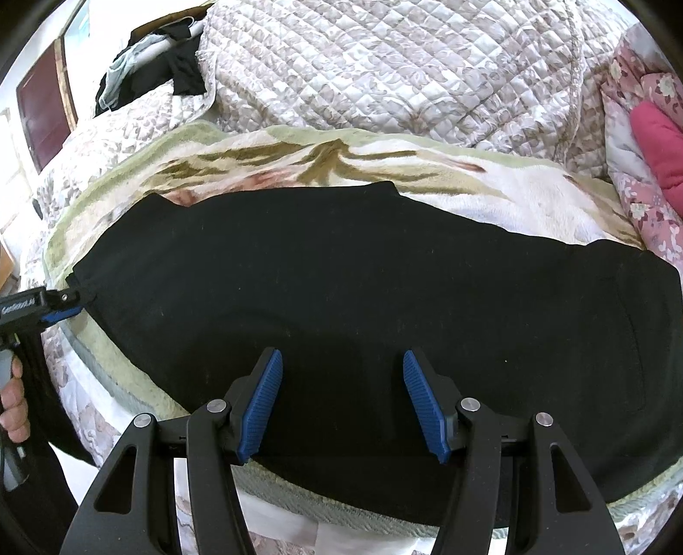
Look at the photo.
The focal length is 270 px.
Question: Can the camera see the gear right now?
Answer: no

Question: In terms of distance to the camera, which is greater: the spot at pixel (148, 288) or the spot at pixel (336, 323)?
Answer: spot at pixel (148, 288)

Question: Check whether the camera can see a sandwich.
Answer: no

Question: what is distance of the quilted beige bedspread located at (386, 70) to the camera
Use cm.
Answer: 36.7

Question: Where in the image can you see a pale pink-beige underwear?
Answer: pale pink-beige underwear not visible

